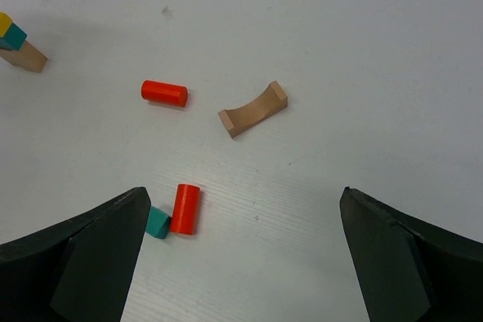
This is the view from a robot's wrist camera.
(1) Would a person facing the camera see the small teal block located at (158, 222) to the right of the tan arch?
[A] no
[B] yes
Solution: [B] yes
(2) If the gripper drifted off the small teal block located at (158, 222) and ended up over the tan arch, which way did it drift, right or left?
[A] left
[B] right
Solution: [B] right
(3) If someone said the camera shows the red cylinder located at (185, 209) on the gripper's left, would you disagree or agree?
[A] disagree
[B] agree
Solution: [B] agree
